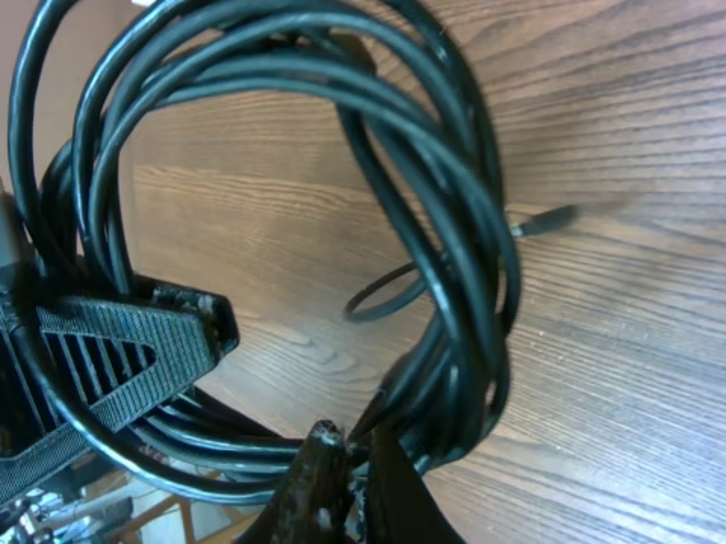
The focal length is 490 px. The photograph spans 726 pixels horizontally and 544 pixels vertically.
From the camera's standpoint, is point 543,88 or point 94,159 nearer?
point 94,159

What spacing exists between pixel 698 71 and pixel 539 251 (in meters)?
0.130

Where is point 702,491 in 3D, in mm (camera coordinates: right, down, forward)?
(193, 125, 278)

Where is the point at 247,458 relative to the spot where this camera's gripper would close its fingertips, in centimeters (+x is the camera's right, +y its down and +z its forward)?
(-3.0, 1.4, 3.3)

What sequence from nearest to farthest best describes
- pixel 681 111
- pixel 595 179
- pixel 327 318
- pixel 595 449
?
pixel 681 111 < pixel 595 179 < pixel 595 449 < pixel 327 318

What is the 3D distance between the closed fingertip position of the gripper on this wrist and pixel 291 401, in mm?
492

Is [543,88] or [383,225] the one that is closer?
[543,88]

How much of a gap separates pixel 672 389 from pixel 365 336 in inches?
9.85

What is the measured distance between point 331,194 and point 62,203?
13.49 inches

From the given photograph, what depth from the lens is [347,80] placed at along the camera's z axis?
0.314 ft

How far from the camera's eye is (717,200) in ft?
0.830

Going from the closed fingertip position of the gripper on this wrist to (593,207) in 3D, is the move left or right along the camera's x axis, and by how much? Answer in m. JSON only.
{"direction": "right", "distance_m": 0.141}

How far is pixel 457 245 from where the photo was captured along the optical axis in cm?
9.4

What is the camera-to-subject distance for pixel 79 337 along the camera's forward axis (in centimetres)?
12.4

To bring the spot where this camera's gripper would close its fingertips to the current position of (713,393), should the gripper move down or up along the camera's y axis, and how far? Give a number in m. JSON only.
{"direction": "down", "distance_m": 0.032}

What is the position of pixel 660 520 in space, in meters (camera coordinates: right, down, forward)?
(0.181, 0.151, 0.297)

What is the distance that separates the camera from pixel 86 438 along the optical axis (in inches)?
4.78

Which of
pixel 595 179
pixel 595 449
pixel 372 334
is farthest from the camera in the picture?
pixel 372 334

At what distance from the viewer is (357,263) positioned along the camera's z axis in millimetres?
453

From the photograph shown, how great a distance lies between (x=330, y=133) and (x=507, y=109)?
0.178 meters

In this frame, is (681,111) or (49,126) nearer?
(681,111)

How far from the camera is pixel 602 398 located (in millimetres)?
310

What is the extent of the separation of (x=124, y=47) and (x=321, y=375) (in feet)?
1.447

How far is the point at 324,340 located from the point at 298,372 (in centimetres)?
6.5

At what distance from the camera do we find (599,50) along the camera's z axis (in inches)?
11.11

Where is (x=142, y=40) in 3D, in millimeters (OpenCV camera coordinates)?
(-47, -50, 104)

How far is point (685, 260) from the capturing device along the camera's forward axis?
0.267 m
